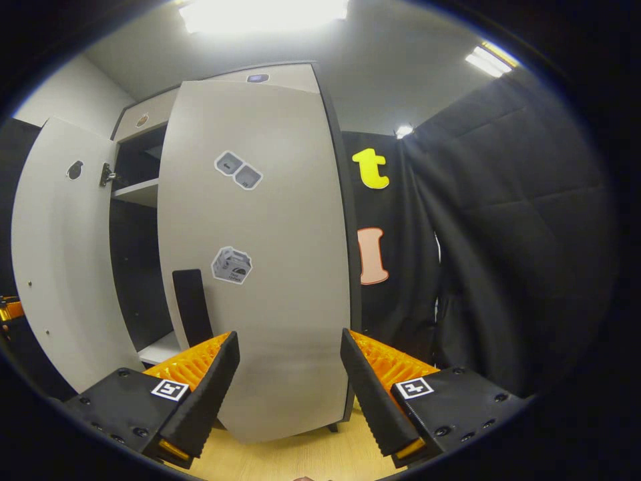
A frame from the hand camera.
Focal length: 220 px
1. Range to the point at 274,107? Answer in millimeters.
about 299mm
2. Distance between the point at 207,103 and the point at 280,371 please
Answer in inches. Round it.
about 21in
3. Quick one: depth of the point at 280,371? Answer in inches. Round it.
about 11in
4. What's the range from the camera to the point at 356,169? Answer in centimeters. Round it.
about 108cm
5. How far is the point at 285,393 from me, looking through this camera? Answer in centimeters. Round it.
about 28cm
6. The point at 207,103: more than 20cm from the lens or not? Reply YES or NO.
YES
